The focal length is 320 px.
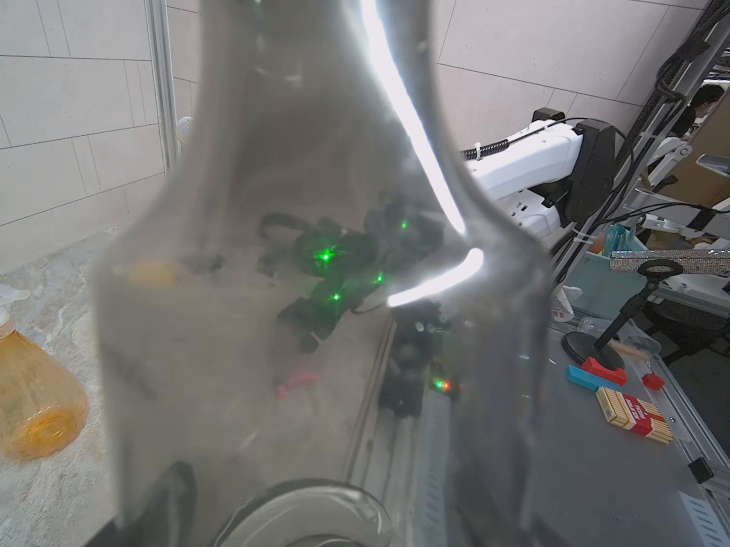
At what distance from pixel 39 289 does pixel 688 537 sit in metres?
1.050

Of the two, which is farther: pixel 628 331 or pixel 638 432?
pixel 628 331

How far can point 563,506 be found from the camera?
1.495 ft

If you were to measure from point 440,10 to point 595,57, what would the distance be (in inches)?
10.45

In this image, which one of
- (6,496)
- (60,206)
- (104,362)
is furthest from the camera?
(60,206)

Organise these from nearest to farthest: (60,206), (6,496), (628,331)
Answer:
(6,496)
(60,206)
(628,331)

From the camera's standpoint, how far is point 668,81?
543mm

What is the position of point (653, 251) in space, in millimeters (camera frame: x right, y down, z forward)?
(520, -36, 662)

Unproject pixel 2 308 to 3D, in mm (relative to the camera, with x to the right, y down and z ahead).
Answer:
(-349, 31, 267)

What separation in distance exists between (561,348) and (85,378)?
0.879 metres

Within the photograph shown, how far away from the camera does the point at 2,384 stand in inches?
11.09

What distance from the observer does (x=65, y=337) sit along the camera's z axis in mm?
445

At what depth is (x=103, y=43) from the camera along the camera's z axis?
603 mm

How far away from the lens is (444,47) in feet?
2.079

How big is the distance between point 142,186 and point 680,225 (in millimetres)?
1141

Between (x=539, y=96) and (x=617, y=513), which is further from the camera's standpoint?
(x=539, y=96)

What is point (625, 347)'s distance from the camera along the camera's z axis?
2.561ft

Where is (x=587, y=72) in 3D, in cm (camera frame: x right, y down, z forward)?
(36.8, -31.6, 61.0)

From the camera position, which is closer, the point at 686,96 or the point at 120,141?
the point at 686,96

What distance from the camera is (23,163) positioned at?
0.526m

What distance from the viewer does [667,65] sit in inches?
17.80

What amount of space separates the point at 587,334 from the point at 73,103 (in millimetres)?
1168

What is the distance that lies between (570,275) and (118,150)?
1078mm
